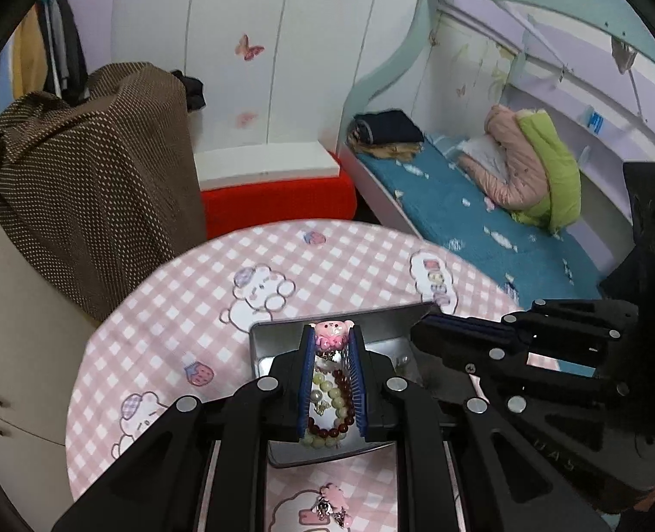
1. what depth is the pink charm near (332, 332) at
around 13 centimetres
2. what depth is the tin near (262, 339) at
around 17 centimetres
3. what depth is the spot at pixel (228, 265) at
around 28 centimetres
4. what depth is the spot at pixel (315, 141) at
around 126 centimetres
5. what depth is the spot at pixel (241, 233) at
around 31 centimetres
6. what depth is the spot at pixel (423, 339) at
around 12 centimetres
